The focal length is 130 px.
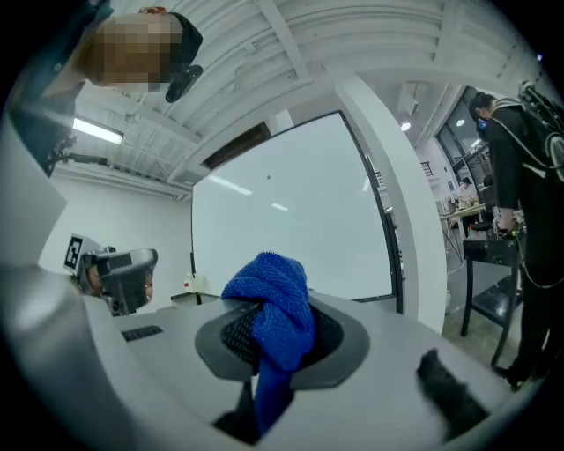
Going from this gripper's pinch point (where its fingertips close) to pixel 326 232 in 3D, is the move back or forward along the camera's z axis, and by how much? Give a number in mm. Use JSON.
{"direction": "forward", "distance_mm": 399}

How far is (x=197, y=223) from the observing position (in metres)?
0.842

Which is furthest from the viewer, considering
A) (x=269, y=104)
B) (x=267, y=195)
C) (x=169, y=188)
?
(x=169, y=188)

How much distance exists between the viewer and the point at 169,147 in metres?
1.451

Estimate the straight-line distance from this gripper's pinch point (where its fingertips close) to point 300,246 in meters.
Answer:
0.445

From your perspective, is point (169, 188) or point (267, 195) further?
point (169, 188)

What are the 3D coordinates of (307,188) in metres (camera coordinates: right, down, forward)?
(0.104, -0.155, 0.549)

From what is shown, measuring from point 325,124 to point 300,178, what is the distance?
30.3 centimetres

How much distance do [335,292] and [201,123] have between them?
2.249 metres

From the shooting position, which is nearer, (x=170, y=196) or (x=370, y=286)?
(x=370, y=286)

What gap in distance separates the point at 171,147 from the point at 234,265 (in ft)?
6.934

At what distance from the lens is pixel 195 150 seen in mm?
1583

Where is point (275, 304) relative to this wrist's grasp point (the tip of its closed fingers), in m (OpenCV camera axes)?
(0.002, -0.005, -0.034)

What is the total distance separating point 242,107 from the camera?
1.279 metres

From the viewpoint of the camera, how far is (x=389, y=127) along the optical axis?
64.3cm

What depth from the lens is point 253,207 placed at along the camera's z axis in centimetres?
65.2

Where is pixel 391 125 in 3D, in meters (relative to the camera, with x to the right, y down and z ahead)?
(0.742, -0.681, 0.634)

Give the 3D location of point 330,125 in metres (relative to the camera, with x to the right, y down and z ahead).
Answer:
(0.223, -0.466, 0.523)

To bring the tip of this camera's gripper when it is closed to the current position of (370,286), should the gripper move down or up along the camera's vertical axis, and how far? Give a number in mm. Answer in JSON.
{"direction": "down", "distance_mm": 177}

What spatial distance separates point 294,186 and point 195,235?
2.534 feet

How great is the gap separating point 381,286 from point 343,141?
0.608 m

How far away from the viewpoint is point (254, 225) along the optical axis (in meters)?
0.641

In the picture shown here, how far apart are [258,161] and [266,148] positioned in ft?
0.277

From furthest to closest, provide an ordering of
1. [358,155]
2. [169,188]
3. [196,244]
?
[169,188]
[196,244]
[358,155]

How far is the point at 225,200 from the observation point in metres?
0.741

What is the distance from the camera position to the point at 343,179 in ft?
1.615

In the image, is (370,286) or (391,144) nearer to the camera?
(370,286)
